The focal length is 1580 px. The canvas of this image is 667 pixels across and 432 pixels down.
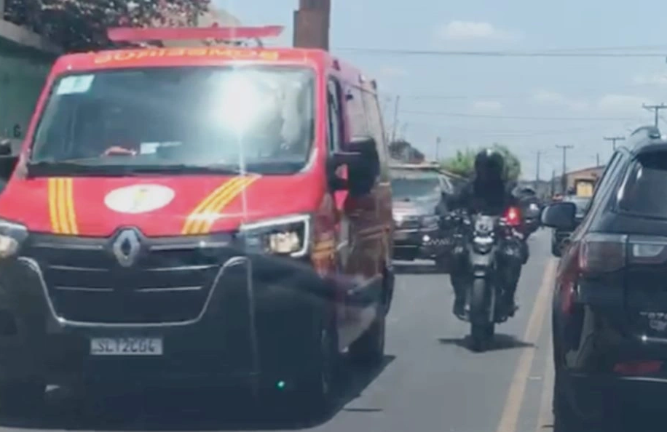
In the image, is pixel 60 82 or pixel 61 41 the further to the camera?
pixel 61 41

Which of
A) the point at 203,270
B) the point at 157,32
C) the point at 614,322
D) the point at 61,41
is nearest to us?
the point at 614,322

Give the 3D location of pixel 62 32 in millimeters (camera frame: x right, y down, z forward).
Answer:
(-3941, -2679, 23068)

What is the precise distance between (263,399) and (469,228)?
382 cm

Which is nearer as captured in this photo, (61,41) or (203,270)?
(203,270)

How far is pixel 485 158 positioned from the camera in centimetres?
1408

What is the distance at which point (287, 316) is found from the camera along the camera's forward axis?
9.48 metres

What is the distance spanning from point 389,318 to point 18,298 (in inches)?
316

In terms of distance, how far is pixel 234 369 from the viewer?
9.42m

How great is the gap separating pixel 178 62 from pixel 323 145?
48.7 inches

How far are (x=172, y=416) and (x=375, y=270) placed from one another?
9.27 feet

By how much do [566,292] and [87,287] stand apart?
2.97m

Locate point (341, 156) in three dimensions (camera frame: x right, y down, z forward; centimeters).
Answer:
(6, -40, 1048)

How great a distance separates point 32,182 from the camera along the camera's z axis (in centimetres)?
1021

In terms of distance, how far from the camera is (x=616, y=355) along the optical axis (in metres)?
7.63

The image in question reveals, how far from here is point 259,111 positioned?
34.4 feet

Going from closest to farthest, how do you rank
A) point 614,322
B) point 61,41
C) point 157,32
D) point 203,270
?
point 614,322 < point 203,270 < point 157,32 < point 61,41

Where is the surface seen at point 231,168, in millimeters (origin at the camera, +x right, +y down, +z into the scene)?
(-649, -305, 10121)

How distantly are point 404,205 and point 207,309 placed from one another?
1707 centimetres

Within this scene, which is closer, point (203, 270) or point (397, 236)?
point (203, 270)

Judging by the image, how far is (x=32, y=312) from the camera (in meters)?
9.48

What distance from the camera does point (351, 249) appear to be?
1108cm

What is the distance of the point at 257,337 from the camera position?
9.42m
